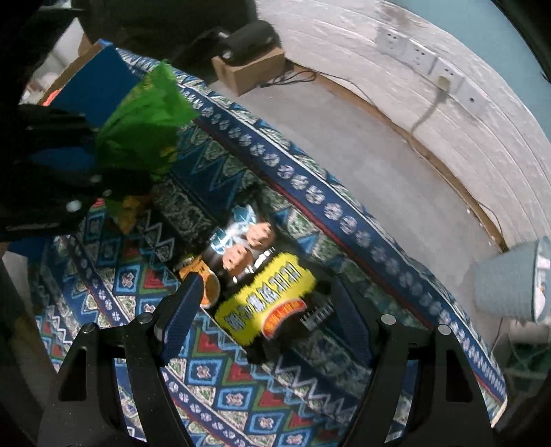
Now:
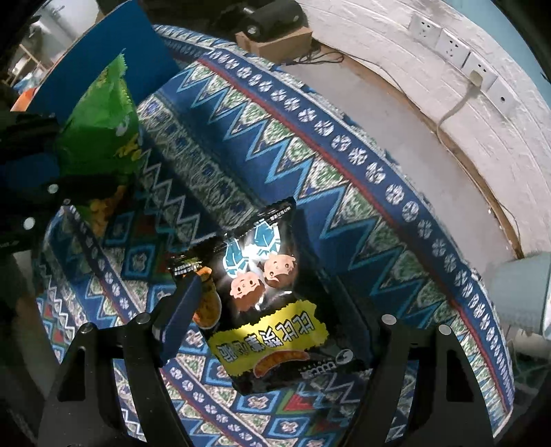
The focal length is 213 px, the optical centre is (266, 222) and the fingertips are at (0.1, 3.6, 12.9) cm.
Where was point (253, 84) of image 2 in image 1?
[214, 123]
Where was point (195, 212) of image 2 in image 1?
[170, 236]
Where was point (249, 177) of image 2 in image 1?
[213, 204]
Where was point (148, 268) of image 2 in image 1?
[135, 284]
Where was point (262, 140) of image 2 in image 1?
[222, 173]
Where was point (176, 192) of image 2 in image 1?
[155, 220]
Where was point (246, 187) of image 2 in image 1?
[209, 213]
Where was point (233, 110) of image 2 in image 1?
[199, 147]
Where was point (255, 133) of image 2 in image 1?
[216, 168]
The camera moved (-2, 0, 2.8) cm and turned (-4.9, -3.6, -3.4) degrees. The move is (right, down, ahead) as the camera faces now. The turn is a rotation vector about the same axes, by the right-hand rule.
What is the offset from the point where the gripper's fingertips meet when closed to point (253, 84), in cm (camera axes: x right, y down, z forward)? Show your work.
Same point in image 1: (214, 123)
Lens distortion: too large to triangulate
Depth by eye ≈ 13.7 cm
Right of the camera ≈ -1.0 cm
Down from the camera ≈ -10.5 cm
From the fingertips = (right, down, depth) − fingertips = (-1.0, -10.5, 13.7) − (0.1, 3.6, 12.9) = (-1.1, -14.1, 0.8) cm
Between the fingers? no
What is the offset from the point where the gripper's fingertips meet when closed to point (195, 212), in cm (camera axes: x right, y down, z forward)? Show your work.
Same point in image 1: (170, 236)
Lens distortion: small
Without the rotation = (170, 236) rotated by (4.9, 3.6, 3.4) degrees = (186, 212)
Disparity in x = 186 − 195 = -9 px, too small to triangulate
Depth by eye ≈ 14.3 cm
Right of the camera ≈ -5.0 cm
Down from the camera ≈ -0.7 cm
From the fingertips = (right, down, depth) − fingertips = (-5.0, -0.7, 14.3) − (0.1, 3.6, 12.9) = (-5.1, -4.3, 1.4) cm
Between the fingers? no
